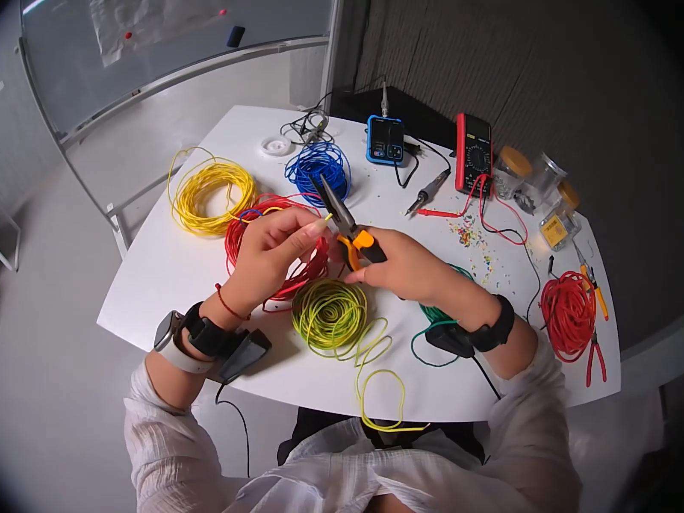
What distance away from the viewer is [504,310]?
23.0 cm

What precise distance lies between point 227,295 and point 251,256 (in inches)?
1.90

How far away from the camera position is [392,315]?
349mm

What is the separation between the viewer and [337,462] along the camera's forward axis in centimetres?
23.5

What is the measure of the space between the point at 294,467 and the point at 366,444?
8.09 inches

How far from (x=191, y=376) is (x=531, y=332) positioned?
1.251 feet

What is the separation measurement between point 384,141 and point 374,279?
35.5cm

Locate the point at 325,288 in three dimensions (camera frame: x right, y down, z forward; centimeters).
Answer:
(-2.0, 3.9, 31.7)

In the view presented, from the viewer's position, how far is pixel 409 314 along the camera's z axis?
0.352 meters

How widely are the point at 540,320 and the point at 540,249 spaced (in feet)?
0.592

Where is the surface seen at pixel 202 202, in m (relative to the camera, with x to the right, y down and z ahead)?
(-0.236, -0.092, 0.395)

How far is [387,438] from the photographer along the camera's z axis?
48.7 cm

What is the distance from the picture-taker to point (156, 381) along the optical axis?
20.6cm

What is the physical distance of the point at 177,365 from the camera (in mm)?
211

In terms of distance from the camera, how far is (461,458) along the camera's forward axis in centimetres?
34.0

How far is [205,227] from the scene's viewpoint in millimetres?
337

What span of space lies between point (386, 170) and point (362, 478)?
50.4 centimetres

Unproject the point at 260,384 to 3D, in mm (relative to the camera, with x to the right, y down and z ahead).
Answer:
(-96, 155, 278)
